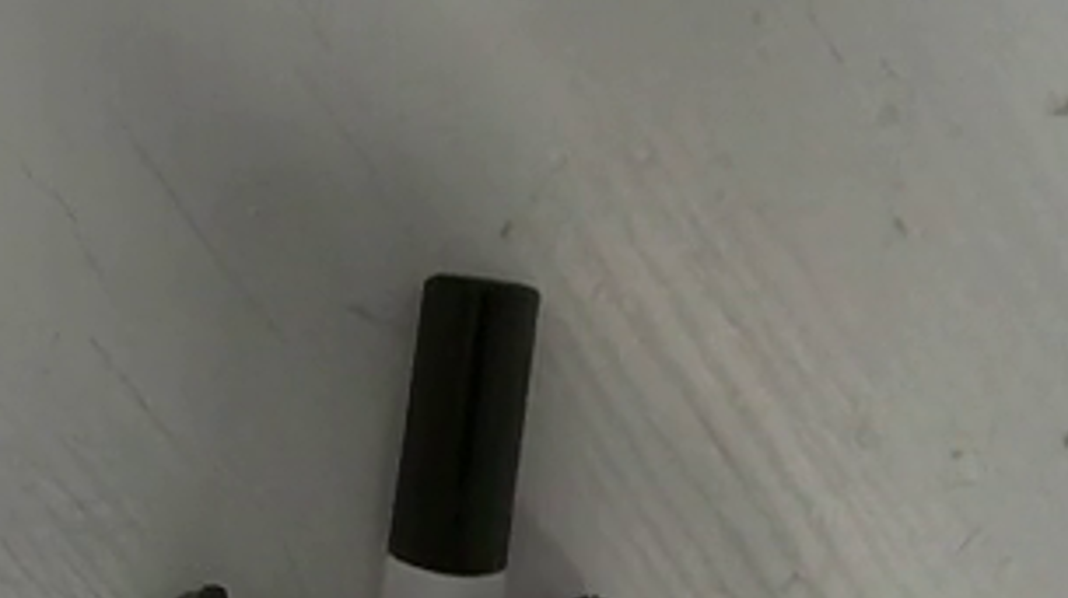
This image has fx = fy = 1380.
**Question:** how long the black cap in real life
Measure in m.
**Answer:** 0.030

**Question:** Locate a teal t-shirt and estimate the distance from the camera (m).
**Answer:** not in this picture

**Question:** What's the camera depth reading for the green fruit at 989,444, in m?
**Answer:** no green fruit visible

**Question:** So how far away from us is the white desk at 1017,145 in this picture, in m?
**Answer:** 0.145

